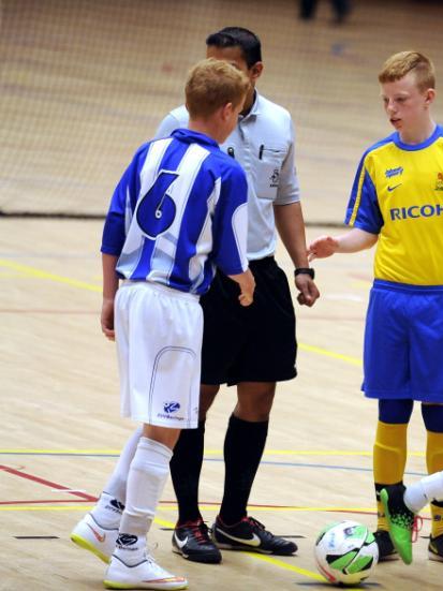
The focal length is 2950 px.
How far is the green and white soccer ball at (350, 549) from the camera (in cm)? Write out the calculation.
Edges: (314, 552), (379, 552)
Physical size ≈ 24.1 cm
Size in the image = 379 − 314 = 65 px
Distance = focal length × physical size / size in the image = 2950 × 24.1 / 65 = 1093.8 cm
